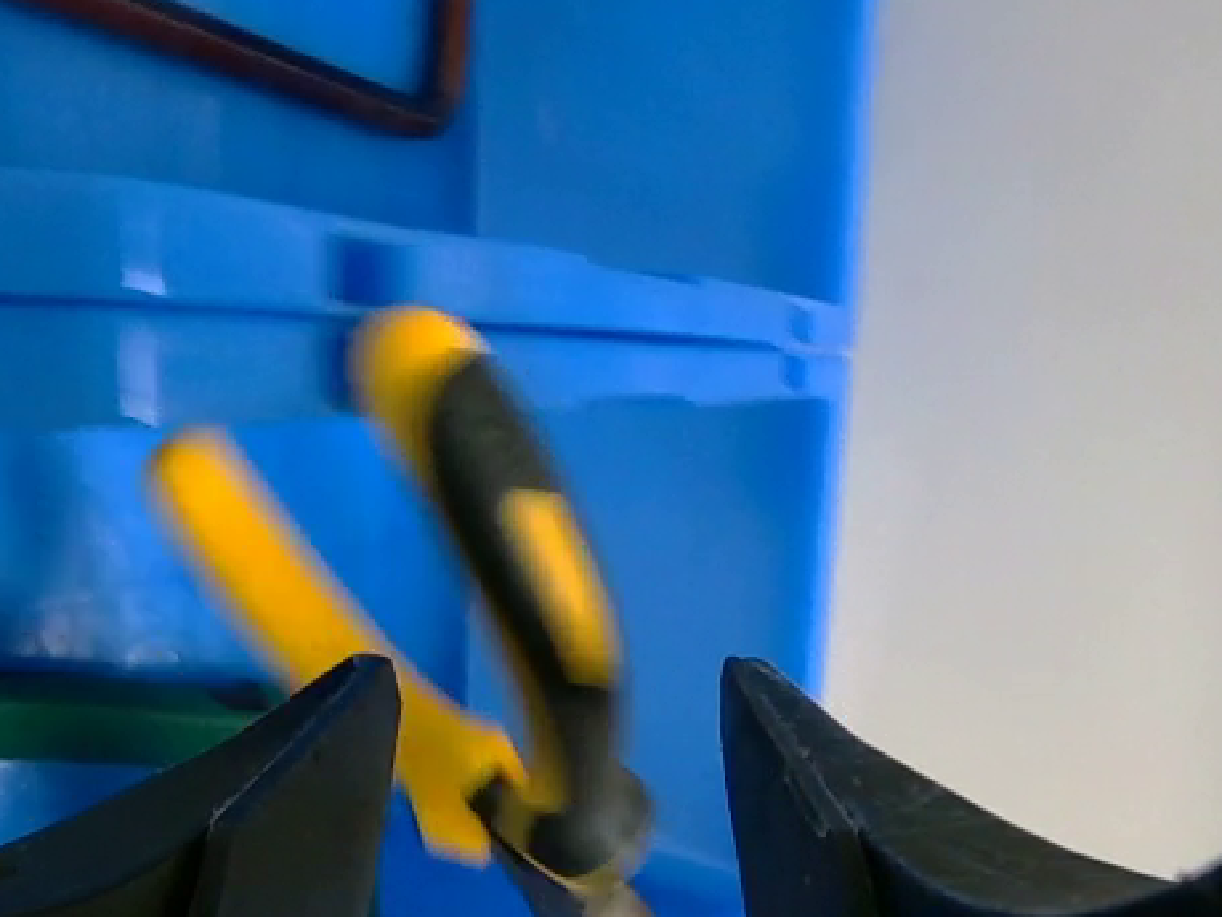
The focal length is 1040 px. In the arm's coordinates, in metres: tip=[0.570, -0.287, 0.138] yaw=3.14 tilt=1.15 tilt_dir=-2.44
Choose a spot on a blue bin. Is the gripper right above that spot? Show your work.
Blue bin: pixel (35, 245)
Going straight down, the gripper lands at: (66, 571)
Offset right in the image ≈ -0.060 m
Offset up in the image ≈ 0.058 m
Image right, in the arm's axes = (cos(yaw), sin(yaw)) = (cos(3.14), sin(3.14)) = (-1.000, 0.002)
Image up, in the arm's axes = (-sin(yaw), cos(yaw)) = (-0.002, -1.000)
Move = offset right · image right + offset up · image up = -0.060 · (-1.000, 0.002) + 0.058 · (-0.002, -1.000) = (0.060, -0.058) m
Goal = tip + move = (0.570, -0.287) + (0.060, -0.058) = (0.630, -0.345) m
Length of the move = √(0.060² + (-0.058)²) = 0.083 m
Lined up (within 0.02 m)? 0.083 ≥ 0.02, so no
